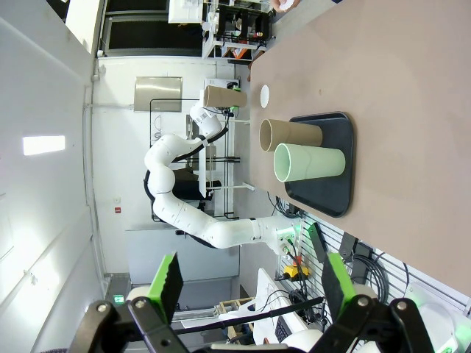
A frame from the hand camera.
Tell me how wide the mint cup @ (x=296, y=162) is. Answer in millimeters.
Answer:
72 millimetres
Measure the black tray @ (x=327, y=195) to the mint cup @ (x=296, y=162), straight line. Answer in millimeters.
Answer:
192 millimetres
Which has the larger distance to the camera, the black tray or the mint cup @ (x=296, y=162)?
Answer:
the black tray
